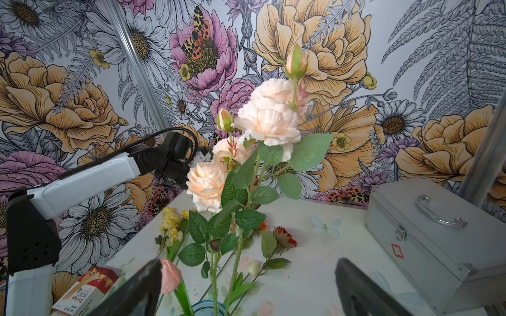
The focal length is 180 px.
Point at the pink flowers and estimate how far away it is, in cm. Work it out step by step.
Location: (270, 123)
Edges: (249, 100), (297, 127)
Size in pixels = sqrt((297 - 249)^2 + (127 - 100)^2) = 55 px
Physical size ≈ 5.6 cm
Distance = focal length * physical size / size in pixels = 180 * 5.6 / 55 = 18.3 cm
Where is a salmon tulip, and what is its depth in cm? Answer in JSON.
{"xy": [169, 276], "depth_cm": 25.3}
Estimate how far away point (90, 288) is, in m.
0.551
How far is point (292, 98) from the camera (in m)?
0.209
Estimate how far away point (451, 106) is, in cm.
47.1
